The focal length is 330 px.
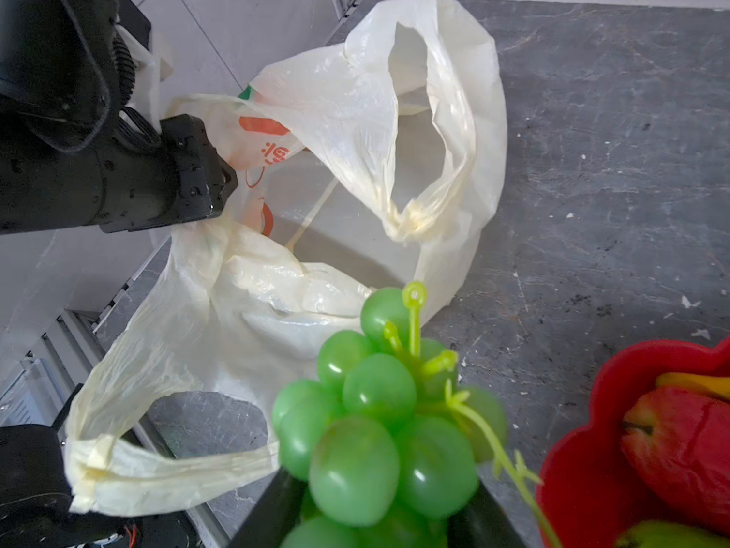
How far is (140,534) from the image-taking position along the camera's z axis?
31.4 cm

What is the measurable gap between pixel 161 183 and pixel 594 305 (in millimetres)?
352

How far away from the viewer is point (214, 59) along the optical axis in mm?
543

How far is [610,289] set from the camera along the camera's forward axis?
0.27 metres

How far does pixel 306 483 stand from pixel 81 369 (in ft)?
1.73

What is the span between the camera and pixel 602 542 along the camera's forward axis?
7.78 inches

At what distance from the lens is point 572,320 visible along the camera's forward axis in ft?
0.90

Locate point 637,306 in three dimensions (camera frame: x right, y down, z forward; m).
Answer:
(0.228, 0.026, 0.261)

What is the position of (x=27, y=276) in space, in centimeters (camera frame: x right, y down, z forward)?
(-46.8, 0.3, 47.2)

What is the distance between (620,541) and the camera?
0.18 metres

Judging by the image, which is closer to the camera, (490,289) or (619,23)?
(490,289)

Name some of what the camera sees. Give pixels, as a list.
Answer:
- plastic bag [335, 103]

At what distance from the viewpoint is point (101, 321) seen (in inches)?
19.50

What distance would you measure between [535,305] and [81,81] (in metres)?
0.33

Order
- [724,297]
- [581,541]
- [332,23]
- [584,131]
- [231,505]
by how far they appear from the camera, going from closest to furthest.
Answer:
[581,541], [724,297], [231,505], [584,131], [332,23]

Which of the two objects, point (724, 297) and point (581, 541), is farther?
point (724, 297)

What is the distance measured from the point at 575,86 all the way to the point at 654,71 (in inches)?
2.96

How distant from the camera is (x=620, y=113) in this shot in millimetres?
338
